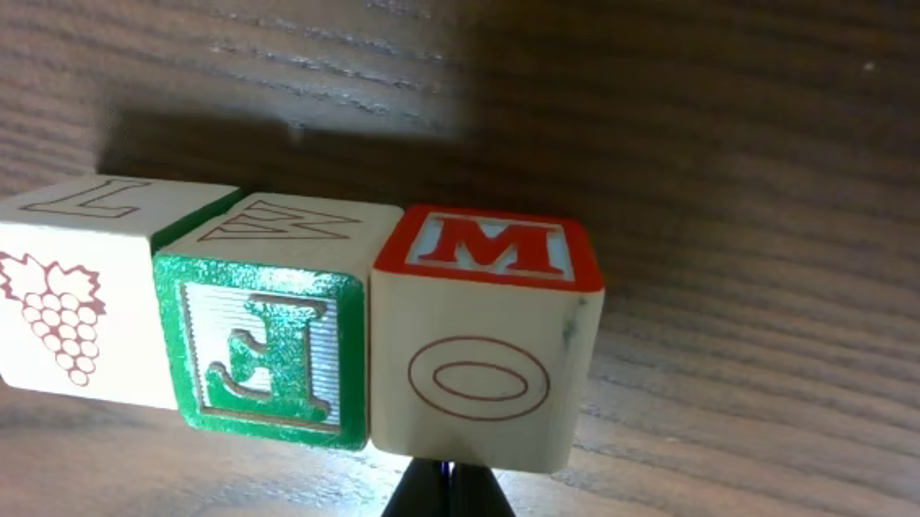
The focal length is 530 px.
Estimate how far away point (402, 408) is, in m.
0.072
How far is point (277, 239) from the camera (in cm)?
7.3
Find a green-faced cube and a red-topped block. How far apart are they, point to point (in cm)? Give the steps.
Green-faced cube: at (260, 277), depth ≈ 6.5 cm
Red-topped block: at (485, 275), depth ≈ 6.6 cm
Difference across the image ≈ 2.8 cm
Depth difference = 6.6 − 6.5 = 0.1 cm
Total distance = √(difference across the image² + depth difference²) = √(2.8² + 0.1²) = 2.8 cm
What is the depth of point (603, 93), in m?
0.082
